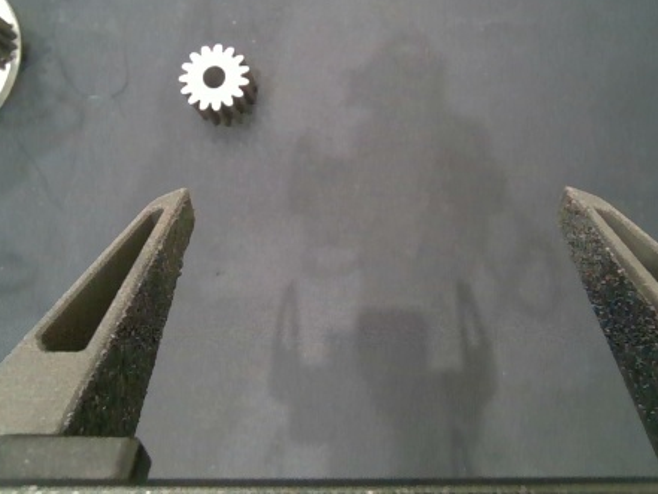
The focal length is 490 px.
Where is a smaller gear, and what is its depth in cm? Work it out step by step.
Position in the image: (220, 82)
Endpoints: (191, 54), (248, 111)
Size in the image = √((248 − 191)² + (111 − 54)²) = 81 px
True size ≈ 4.7 cm
Depth = focal length × true size / size in the image = 490 × 4.7 / 81 = 28.4 cm
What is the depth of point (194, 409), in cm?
28.6
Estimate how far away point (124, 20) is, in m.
0.328
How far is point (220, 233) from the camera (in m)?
0.301
